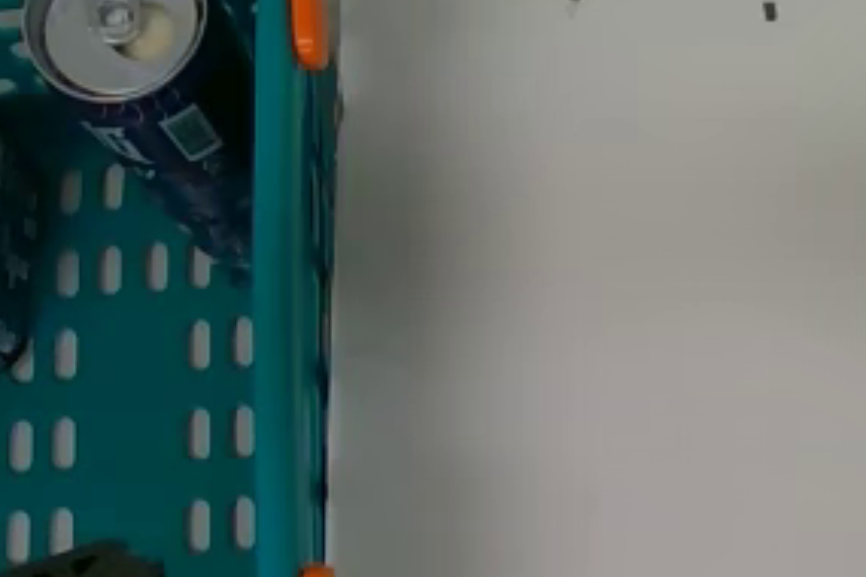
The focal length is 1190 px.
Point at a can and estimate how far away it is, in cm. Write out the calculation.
Pixel: (126, 28)
Endpoints: (107, 148), (237, 39)
Apparent span = sqrt((237 - 107)**2 + (148 - 39)**2) = 170 px
Real span ~ 5.2 cm
Depth = focal length * real span / apparent span = 1190 * 5.2 / 170 = 36.4 cm
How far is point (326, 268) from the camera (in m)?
0.335
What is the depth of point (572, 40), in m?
0.350
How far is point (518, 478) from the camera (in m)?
0.328
